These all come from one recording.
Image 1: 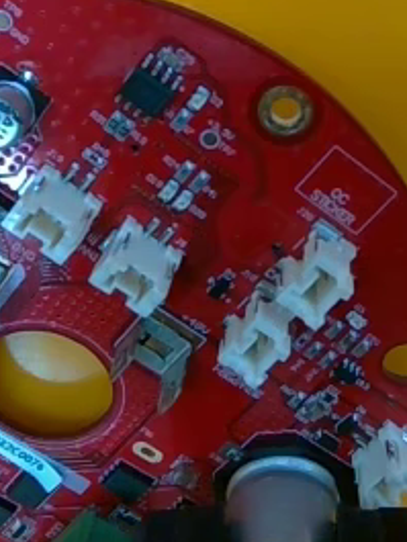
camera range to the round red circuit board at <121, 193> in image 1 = 0.095 m
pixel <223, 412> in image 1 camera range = 0.109 m
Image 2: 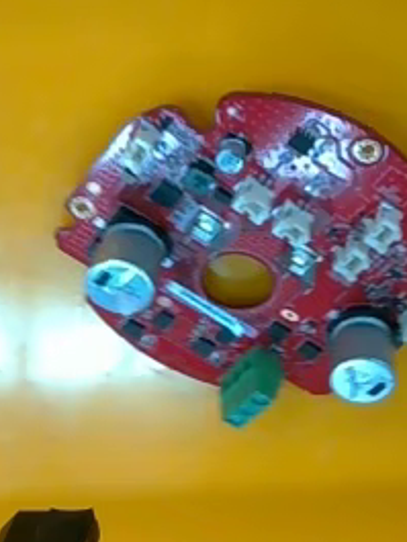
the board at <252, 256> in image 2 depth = 0.201 m
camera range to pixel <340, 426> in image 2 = 0.240 m
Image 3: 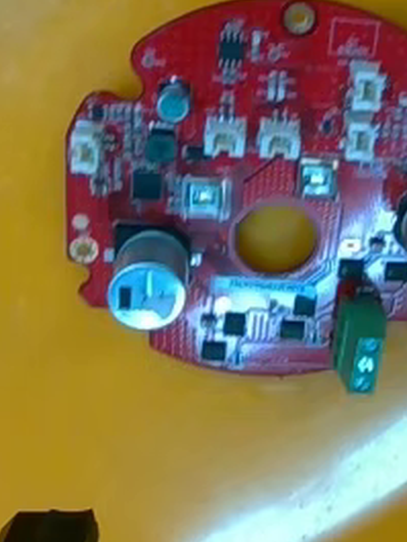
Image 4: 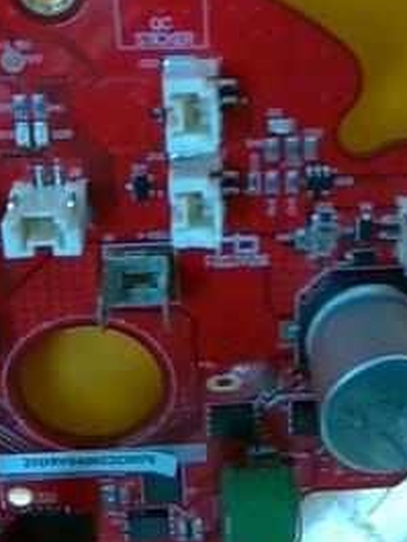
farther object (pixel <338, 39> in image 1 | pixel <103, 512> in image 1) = pixel <103, 512> in image 1
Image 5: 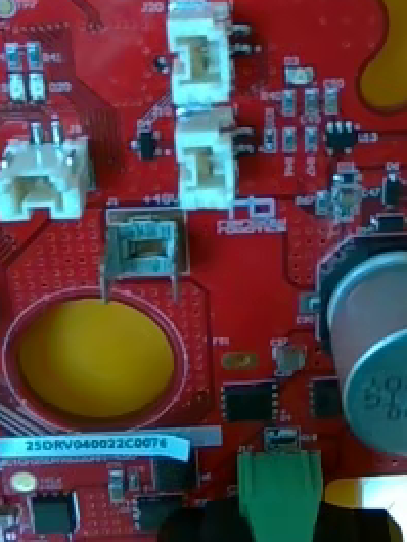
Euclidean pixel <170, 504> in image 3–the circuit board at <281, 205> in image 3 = 0.085 m
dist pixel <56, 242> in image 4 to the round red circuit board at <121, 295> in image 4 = 0.011 m
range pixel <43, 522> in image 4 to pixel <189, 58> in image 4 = 0.059 m
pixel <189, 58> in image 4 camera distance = 0.084 m
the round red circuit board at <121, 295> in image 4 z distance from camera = 0.097 m
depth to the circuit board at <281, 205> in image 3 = 0.178 m
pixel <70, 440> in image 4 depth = 0.112 m
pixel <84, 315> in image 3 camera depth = 0.195 m
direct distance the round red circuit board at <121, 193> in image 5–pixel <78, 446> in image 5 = 0.034 m
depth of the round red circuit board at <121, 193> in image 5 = 0.089 m
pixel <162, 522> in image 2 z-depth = 0.264 m
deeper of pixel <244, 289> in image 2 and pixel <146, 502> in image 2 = pixel <146, 502> in image 2
